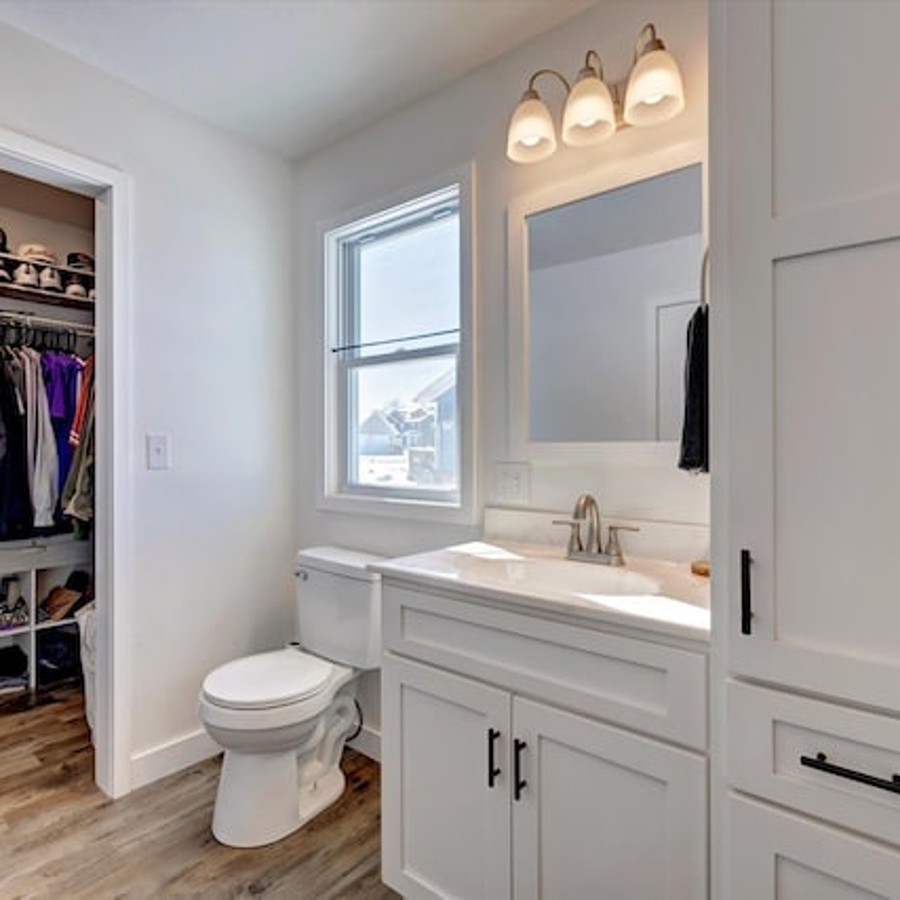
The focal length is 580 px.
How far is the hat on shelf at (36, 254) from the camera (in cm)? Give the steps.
Edge pixels: (16, 251), (56, 257)
Real span ~ 20.5 cm
Span in pixels = sqrt((56 - 16)**2 + (257 - 251)**2) = 40 px
Distance from the camera = focal length * real span / span in pixels = 580 * 20.5 / 40 = 297.2 cm
